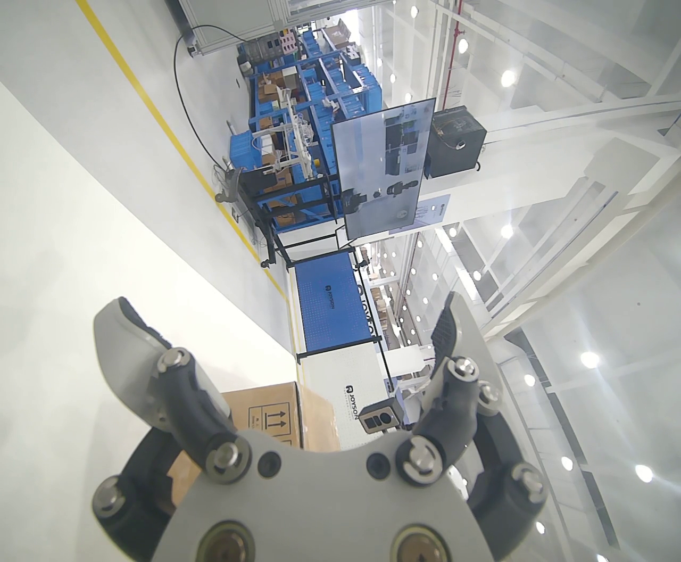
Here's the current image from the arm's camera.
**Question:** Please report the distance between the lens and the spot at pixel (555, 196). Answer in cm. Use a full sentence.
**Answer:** In this image, the depth of the spot at pixel (555, 196) is roughly 355.7 centimetres.

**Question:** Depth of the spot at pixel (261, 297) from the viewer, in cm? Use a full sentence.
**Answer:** In this image, the depth of the spot at pixel (261, 297) is roughly 264.4 centimetres.

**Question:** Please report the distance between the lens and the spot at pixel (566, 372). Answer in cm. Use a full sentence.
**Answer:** The range from the camera to the spot at pixel (566, 372) is 406.5 centimetres.

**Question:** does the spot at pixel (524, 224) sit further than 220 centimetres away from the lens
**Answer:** Yes.

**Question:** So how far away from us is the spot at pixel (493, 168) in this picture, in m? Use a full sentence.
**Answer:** The spot at pixel (493, 168) lies at roughly 3.219 metres from the camera.

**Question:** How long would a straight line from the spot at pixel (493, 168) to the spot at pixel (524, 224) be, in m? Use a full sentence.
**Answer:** The distance from the spot at pixel (493, 168) to the spot at pixel (524, 224) is 1.617 metres.

